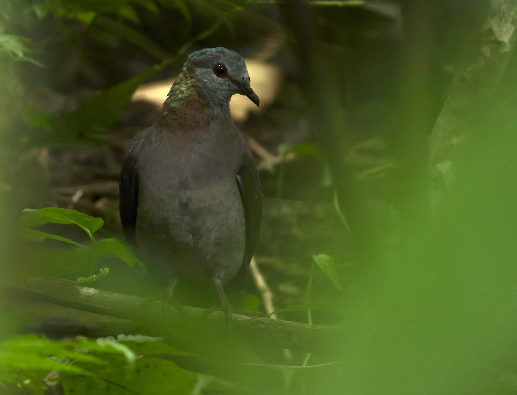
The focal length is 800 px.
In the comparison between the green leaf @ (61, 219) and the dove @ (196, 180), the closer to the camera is the green leaf.
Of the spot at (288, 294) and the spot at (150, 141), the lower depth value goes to the spot at (150, 141).
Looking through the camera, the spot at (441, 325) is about 307 millimeters away.
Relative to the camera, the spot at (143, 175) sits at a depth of 690 millimeters.
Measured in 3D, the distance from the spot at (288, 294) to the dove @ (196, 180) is 213 millimeters.
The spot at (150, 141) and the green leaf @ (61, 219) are 176 millimeters apart.
